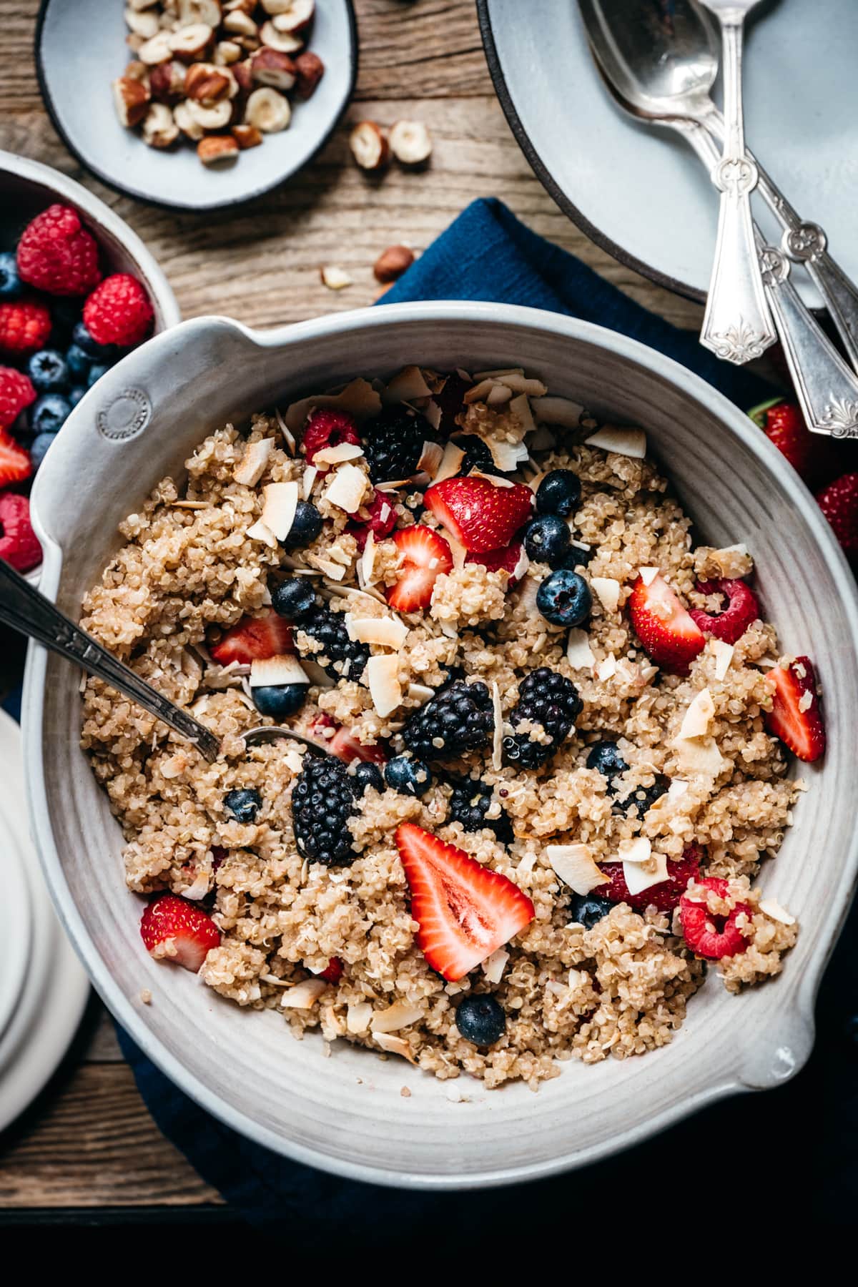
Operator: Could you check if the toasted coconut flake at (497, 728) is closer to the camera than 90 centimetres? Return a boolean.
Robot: True
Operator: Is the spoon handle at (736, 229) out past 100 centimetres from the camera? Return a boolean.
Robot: False
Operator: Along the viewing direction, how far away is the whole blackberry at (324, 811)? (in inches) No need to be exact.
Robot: About 17 inches
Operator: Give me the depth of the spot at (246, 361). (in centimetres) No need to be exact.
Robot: About 41 centimetres
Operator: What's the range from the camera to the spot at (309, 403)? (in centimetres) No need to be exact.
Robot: About 43 centimetres
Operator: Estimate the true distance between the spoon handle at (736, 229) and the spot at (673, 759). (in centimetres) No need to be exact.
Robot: About 15 centimetres
